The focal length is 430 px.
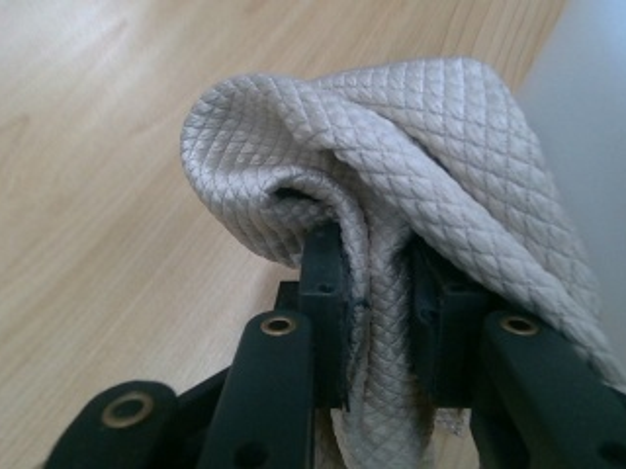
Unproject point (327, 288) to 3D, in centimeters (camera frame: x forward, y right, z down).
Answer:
(7.7, 0.3, 1.0)

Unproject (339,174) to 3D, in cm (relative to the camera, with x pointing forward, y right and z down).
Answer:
(9.0, 0.6, -1.3)

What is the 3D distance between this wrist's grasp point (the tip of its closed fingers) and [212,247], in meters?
0.076

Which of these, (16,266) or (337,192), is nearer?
(337,192)

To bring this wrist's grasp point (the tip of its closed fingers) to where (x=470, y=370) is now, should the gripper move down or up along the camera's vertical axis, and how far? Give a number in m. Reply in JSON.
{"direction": "down", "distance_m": 0.017}

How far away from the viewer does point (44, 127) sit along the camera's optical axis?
19.2 centimetres

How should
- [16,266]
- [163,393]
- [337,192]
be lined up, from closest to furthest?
[163,393] < [337,192] < [16,266]

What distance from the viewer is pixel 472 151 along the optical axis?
78mm

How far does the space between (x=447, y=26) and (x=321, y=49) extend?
0.220ft

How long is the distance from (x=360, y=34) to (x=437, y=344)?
18.5cm

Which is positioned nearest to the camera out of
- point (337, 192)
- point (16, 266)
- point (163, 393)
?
point (163, 393)

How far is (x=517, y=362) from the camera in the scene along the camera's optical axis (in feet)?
0.194

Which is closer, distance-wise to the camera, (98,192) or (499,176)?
(499,176)

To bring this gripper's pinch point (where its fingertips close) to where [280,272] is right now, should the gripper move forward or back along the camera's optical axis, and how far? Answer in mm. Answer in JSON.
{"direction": "forward", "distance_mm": 48}

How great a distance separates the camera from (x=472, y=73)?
0.264 ft

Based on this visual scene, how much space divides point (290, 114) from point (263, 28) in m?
0.159

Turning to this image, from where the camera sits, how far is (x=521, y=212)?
0.077 metres

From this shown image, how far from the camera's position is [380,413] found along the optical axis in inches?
3.57

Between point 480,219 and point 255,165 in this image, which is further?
point 255,165

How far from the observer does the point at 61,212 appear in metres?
0.174

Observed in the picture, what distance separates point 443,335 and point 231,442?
0.134 ft

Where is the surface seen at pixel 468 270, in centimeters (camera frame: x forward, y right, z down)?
(7.5, 2.8, 0.7)

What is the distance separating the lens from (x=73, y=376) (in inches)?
5.82

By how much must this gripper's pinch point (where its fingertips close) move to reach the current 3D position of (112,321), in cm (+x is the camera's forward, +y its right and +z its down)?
(4.2, -8.6, 2.4)

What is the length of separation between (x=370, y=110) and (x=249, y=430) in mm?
60

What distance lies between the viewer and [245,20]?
219 mm
